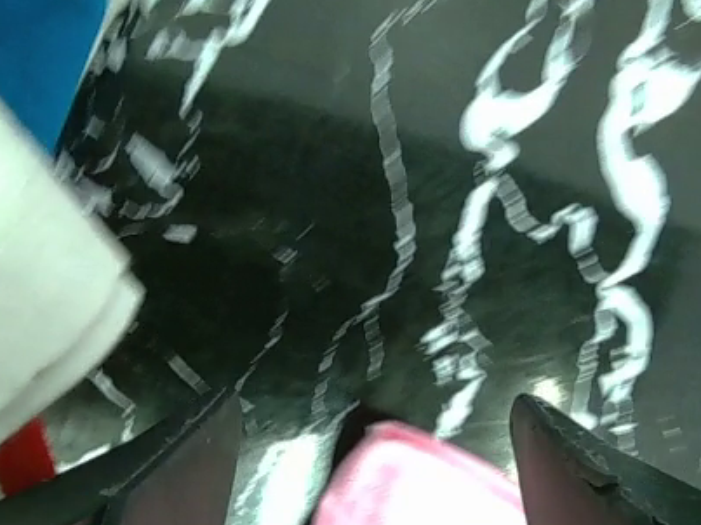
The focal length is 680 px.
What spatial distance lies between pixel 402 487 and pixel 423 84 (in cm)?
10.5

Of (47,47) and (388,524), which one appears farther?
(388,524)

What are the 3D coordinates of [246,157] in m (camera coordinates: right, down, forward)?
(-0.024, -0.024, 0.162)

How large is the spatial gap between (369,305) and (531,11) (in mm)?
84

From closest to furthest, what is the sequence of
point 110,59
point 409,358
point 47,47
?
1. point 47,47
2. point 110,59
3. point 409,358

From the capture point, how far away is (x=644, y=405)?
196 millimetres

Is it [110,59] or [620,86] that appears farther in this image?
[620,86]

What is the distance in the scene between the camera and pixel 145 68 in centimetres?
15.6

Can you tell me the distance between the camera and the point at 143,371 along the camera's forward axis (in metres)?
0.16

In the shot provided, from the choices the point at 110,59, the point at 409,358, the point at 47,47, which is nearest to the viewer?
the point at 47,47

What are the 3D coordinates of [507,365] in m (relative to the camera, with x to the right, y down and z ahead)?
(0.043, 0.029, 0.184)

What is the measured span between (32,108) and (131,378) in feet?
0.23

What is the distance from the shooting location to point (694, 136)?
0.613 feet

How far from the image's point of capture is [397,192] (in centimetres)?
17.1

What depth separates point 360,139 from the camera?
168 mm

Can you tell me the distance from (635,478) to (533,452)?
40mm

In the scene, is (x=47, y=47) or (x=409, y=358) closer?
(x=47, y=47)

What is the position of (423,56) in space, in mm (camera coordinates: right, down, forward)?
(18, -50, 168)

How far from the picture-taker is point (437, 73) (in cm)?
16.9

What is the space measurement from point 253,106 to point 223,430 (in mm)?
74

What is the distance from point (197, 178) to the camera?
0.16 meters

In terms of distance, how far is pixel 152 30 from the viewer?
0.508ft
